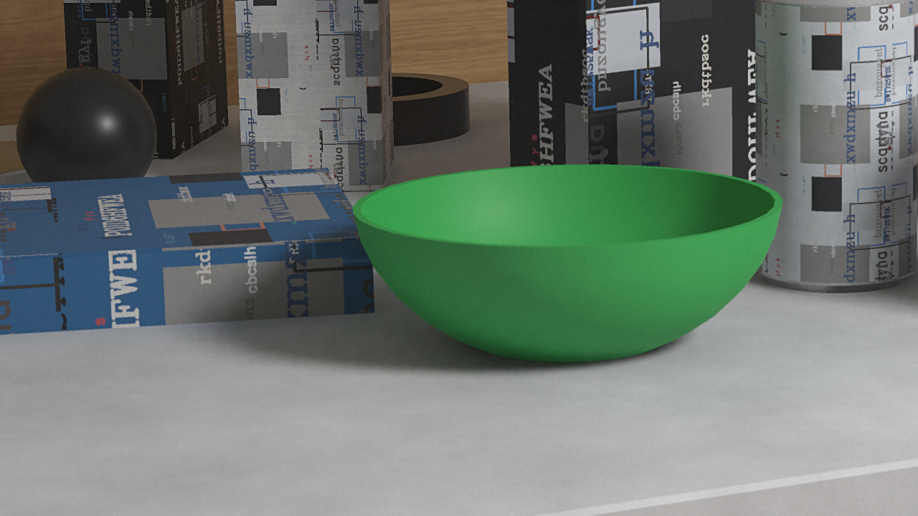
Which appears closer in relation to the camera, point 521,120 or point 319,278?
point 319,278

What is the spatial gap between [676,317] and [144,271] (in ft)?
0.734

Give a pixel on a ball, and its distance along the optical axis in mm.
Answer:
[85, 128], 1403 mm

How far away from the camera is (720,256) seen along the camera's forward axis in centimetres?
108.5

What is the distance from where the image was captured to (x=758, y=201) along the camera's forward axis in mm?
1161

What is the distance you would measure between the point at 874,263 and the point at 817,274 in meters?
0.024

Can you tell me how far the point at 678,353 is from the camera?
1126mm

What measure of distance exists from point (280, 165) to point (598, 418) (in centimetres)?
45.3

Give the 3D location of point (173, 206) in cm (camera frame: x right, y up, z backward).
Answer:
(-12.1, 2.2, -127.1)

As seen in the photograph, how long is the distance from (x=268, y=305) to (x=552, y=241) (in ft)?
0.385

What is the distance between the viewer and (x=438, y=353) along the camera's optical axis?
3.726 ft

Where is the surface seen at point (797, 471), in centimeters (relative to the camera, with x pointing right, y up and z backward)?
(10.9, -6.9, -96.9)

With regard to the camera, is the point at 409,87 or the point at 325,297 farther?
the point at 409,87

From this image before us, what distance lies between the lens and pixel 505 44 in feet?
6.644

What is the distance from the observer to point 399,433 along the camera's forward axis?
3.366 ft

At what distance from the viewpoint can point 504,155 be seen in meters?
1.548

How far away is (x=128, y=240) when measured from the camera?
1.204 m

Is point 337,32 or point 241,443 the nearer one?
point 241,443
